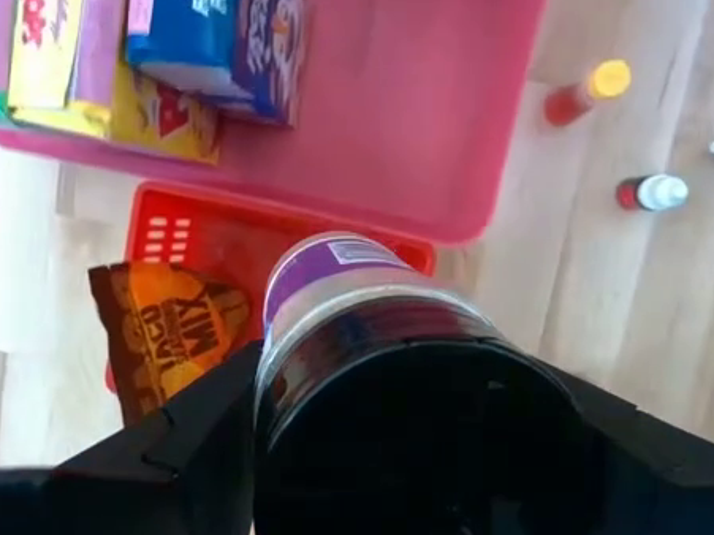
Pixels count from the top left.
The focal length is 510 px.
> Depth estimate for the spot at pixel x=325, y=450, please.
64 mm
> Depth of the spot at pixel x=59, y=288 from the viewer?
316 mm
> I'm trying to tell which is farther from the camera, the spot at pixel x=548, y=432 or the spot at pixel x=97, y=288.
The spot at pixel x=97, y=288
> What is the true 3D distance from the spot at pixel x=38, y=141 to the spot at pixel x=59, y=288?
119 mm
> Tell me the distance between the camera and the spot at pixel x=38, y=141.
231 mm
